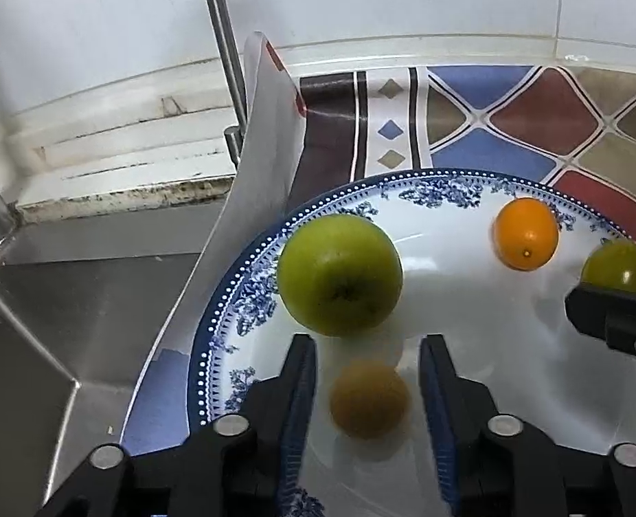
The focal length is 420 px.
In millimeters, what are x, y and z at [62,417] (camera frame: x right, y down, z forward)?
(-146, 90, 196)

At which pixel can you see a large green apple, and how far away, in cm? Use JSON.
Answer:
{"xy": [338, 273], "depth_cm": 15.3}

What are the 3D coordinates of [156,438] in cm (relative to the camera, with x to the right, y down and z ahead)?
(-6.6, 7.1, 14.9)

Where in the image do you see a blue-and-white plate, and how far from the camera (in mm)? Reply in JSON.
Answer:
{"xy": [262, 315], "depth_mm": 185}

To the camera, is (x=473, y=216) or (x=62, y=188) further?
(x=62, y=188)

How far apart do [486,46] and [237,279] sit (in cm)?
24.2

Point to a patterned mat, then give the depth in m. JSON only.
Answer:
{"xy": [509, 130], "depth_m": 0.273}

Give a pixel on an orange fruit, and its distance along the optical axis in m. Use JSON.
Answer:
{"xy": [526, 233], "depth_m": 0.171}

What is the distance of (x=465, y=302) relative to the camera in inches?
7.08

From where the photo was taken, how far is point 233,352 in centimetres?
17.1

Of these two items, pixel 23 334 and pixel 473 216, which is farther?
pixel 23 334

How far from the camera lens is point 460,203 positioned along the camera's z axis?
21.5cm

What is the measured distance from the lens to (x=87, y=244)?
0.943 ft

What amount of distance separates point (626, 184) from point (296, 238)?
21.7 cm

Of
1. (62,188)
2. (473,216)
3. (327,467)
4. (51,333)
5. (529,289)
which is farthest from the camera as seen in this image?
(62,188)

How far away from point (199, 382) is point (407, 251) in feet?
0.376

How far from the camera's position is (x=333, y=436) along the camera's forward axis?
5.81 inches

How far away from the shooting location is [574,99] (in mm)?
256

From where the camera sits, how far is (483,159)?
0.253 meters

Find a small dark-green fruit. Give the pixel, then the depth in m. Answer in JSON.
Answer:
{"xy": [617, 267], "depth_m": 0.116}

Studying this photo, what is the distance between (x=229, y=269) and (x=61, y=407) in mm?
134

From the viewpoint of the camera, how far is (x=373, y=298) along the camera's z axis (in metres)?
0.158

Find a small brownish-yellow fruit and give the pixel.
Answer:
[368, 399]
